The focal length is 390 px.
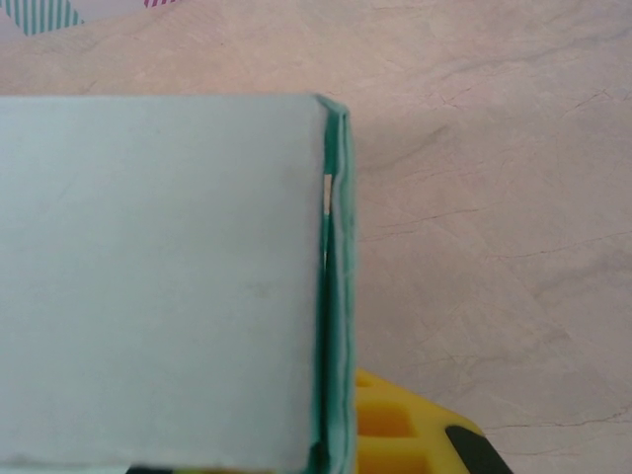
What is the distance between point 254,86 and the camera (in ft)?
1.10

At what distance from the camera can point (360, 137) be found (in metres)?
0.28

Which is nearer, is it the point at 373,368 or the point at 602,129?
the point at 373,368

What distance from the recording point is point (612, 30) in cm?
27.6

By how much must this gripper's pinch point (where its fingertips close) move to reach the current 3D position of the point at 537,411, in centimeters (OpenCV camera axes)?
(10.3, 4.5, 8.5)

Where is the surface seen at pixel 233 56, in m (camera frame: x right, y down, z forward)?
(-0.073, -0.171, 0.363)

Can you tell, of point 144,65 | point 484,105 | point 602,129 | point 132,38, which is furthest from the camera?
point 132,38

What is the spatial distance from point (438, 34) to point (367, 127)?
11.1cm

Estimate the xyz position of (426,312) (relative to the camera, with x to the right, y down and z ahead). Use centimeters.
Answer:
(6.2, 4.0, 21.1)

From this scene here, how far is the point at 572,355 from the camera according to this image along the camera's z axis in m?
0.18

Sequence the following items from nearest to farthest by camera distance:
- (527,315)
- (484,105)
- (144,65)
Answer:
(527,315)
(484,105)
(144,65)

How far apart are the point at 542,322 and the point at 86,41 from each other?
522mm

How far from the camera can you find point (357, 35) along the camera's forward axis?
0.34m

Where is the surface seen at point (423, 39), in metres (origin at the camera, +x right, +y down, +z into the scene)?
(0.092, -0.163, 0.316)

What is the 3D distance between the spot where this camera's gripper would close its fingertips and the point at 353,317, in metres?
0.12

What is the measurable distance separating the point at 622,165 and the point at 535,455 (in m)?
0.17

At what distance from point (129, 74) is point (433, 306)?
368mm

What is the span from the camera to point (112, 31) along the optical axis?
1.444ft

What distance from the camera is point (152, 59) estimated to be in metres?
0.39

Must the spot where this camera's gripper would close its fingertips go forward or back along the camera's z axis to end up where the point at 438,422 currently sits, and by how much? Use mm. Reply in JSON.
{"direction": "back", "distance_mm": 29}

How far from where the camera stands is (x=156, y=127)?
0.169 feet

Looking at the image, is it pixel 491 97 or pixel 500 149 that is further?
pixel 491 97

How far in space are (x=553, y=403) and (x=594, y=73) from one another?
8.73 inches

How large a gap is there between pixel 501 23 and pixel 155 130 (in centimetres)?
34.3

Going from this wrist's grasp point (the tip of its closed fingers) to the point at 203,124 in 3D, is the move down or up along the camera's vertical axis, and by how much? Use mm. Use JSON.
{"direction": "up", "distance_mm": 50}

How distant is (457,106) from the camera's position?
274mm

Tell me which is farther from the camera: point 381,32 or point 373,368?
point 381,32
